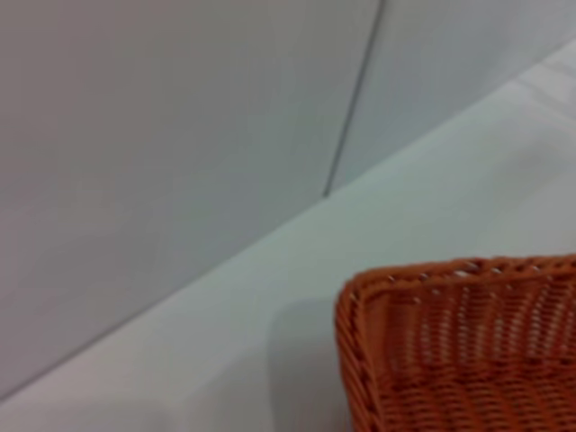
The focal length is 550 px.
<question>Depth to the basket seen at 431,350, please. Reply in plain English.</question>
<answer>Around 15.0 inches.</answer>
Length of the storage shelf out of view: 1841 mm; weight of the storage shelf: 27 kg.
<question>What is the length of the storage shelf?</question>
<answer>1841 mm</answer>
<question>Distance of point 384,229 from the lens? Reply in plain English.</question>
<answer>The camera is 18.6 inches from point 384,229.</answer>
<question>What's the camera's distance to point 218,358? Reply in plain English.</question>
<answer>It's about 14.9 inches away.</answer>
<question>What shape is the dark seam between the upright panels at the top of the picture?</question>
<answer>It is a thin, nearly straight line.</answer>
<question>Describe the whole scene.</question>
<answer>A reddish-brown woven basket sits on a pale, smooth surface, with only part of it in view. Behind it are plain whitish panels with a dark seam between them. The picture is somewhat blurry, and the part of the basket's inside that can be seen looks empty.</answer>
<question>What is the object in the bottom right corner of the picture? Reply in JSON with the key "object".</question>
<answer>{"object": "woven basket"}</answer>
